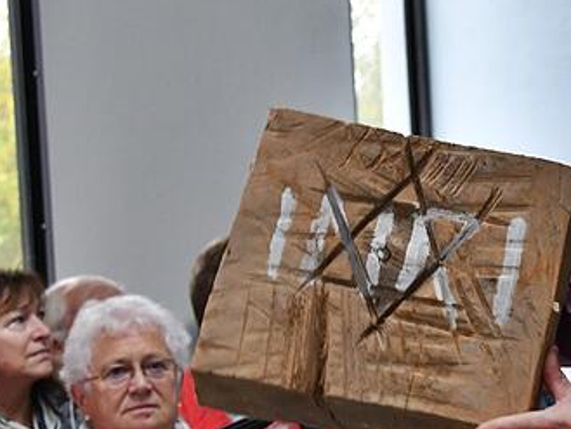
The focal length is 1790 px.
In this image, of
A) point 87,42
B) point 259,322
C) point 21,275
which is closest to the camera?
point 259,322

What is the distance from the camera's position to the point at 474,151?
1820 millimetres

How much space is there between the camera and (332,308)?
1.76 meters

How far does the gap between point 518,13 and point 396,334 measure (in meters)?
5.66

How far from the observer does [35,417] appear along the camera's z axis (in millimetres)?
4584

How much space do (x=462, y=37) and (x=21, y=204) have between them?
220 centimetres

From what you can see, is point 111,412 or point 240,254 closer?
point 240,254

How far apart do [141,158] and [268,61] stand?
0.75 metres

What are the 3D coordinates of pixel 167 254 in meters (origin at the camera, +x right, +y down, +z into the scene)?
(-0.44, 0.15, 6.67)

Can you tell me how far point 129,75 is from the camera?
262 inches

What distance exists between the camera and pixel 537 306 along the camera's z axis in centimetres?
175

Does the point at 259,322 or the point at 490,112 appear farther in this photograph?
the point at 490,112

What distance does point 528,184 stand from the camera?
5.86 feet

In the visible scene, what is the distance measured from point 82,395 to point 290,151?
2.30 metres

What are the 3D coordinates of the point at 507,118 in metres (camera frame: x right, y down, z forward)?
(0.91, -0.39, 7.38)

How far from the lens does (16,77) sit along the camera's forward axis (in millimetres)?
6443

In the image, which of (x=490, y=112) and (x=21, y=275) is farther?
(x=490, y=112)

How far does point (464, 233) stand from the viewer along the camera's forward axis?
1781mm

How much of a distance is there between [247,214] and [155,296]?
15.8ft

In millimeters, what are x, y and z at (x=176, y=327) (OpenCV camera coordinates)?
(-253, 261, 4137)

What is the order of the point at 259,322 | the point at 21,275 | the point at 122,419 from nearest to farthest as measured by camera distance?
the point at 259,322, the point at 122,419, the point at 21,275

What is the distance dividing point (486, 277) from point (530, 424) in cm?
19

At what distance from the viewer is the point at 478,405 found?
1.69m
